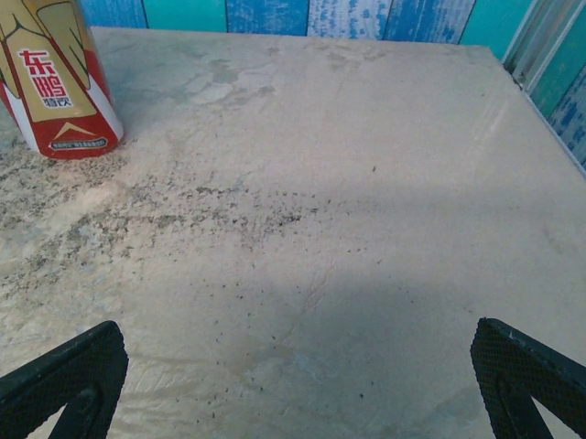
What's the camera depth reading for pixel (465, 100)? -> 35.3 cm
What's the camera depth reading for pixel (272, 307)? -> 20.4 cm
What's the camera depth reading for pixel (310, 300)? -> 20.8 cm
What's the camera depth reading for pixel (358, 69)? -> 37.9 cm
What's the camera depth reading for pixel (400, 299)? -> 21.2 cm
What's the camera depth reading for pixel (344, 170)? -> 27.9 cm
